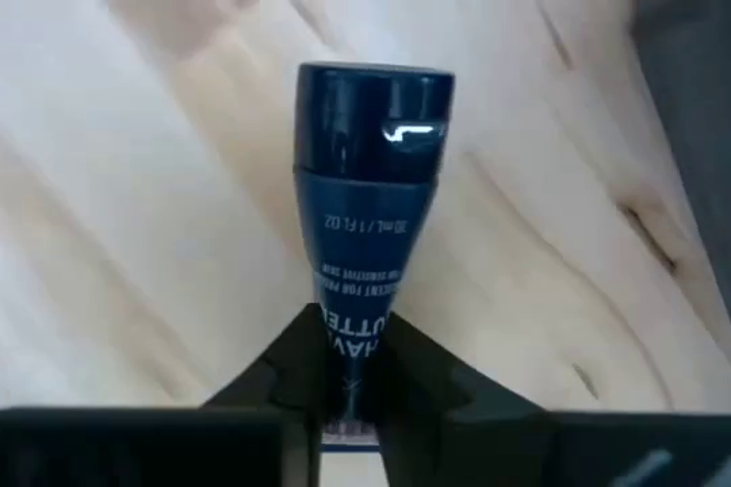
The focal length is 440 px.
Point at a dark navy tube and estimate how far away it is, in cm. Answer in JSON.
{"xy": [371, 191], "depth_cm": 7.2}
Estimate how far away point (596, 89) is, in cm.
11.3
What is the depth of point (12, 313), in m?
0.127
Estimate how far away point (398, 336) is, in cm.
8.5
